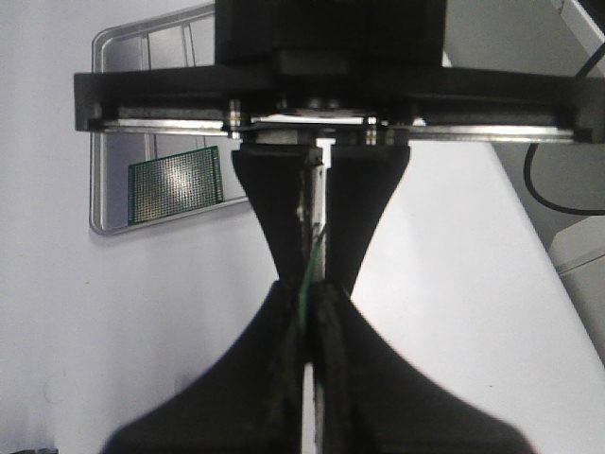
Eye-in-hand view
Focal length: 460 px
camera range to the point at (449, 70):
5 inches
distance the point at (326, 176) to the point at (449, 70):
2 inches
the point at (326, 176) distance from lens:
6 inches
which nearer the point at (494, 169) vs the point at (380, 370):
the point at (380, 370)
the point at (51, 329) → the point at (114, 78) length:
12 inches
